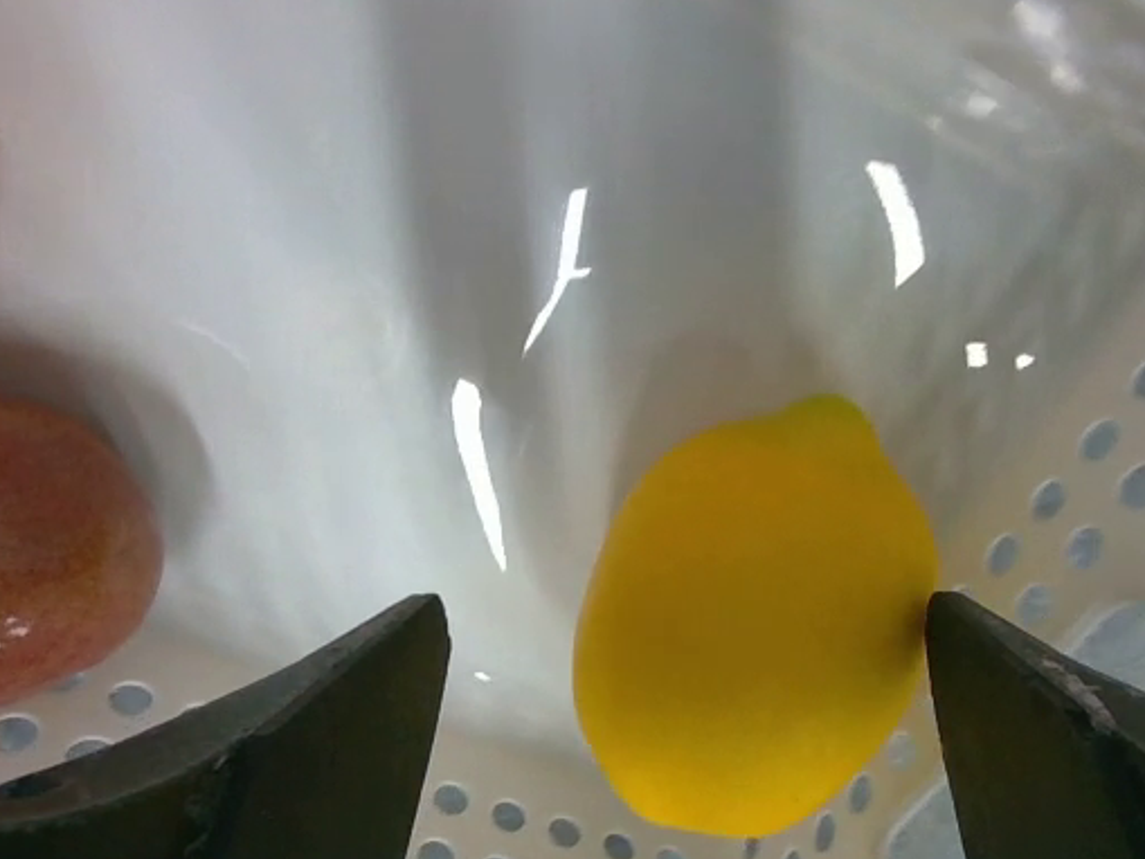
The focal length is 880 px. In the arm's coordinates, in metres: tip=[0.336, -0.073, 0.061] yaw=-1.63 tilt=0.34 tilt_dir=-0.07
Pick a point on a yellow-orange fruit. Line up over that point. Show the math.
Yellow-orange fruit: at (754, 617)
Going straight down, the gripper lands at: (681, 604)
Error right in the picture ≈ 0.012 m
Error up in the picture ≈ 0.000 m
Picture right, in the arm's axes = (cos(yaw), sin(yaw)) = (cos(-1.63), sin(-1.63)) = (-0.059, -0.998)
Picture up, in the arm's axes = (-sin(yaw), cos(yaw)) = (0.998, -0.059)
Move = error right × picture right + error up × picture up = 0.012 × (-0.059, -0.998) + 0.000 × (0.998, -0.059) = (-0.001, -0.012) m
Goal = tip + move = (0.336, -0.073) + (-0.001, -0.012) = (0.335, -0.085) m
Length of the move = √((-0.001)² + (-0.012)²) = 0.012 m
Already lined up (within 0.02 m)? 0.012 < 0.02, so yes
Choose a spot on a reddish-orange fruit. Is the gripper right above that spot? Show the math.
Reddish-orange fruit: at (41, 543)
Going straight down, the gripper lands at: (681, 604)
Error right in the picture ≈ -0.113 m
Error up in the picture ≈ 0.007 m
Picture right, in the arm's axes = (cos(yaw), sin(yaw)) = (cos(-1.63), sin(-1.63)) = (-0.059, -0.998)
Picture up, in the arm's axes = (-sin(yaw), cos(yaw)) = (0.998, -0.059)
Move = error right × picture right + error up × picture up = -0.113 × (-0.059, -0.998) + 0.007 × (0.998, -0.059) = (0.014, 0.112) m
Goal = tip + move = (0.336, -0.073) + (0.014, 0.112) = (0.350, 0.039) m
Length of the move = √(0.014² + 0.112²) = 0.113 m
Lined up (within 0.02 m)? 0.113 ≥ 0.02, so no
